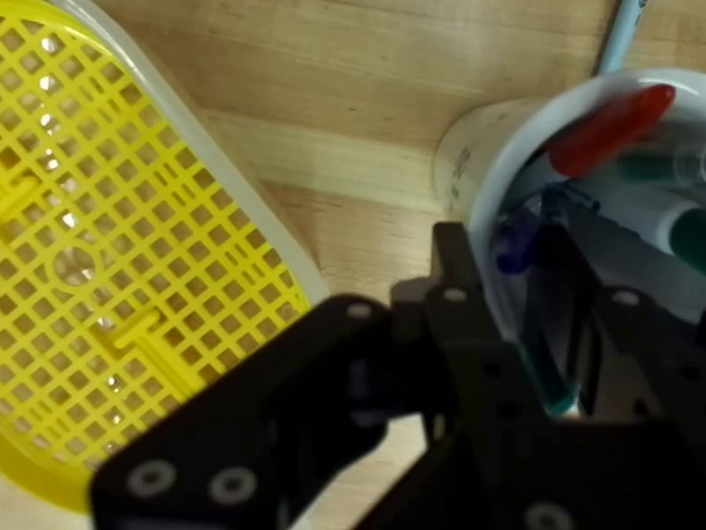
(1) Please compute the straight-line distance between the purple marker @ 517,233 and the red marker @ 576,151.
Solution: 2.6 cm
